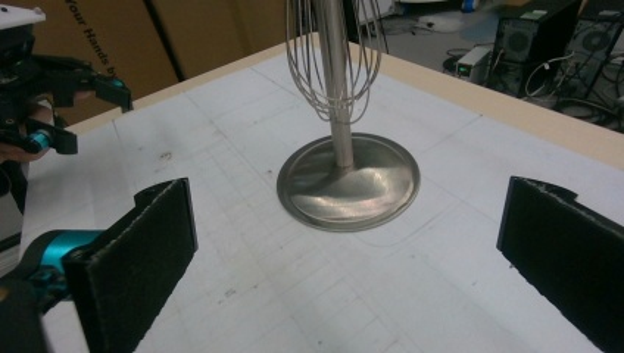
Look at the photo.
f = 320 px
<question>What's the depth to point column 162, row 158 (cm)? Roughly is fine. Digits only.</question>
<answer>42</answer>
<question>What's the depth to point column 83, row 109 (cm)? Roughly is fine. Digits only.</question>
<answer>168</answer>
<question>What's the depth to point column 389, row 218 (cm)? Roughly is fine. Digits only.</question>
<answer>29</answer>
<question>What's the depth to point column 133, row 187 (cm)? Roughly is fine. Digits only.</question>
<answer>38</answer>
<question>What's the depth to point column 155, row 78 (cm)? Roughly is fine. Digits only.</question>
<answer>182</answer>
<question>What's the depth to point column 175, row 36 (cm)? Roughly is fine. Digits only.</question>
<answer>169</answer>
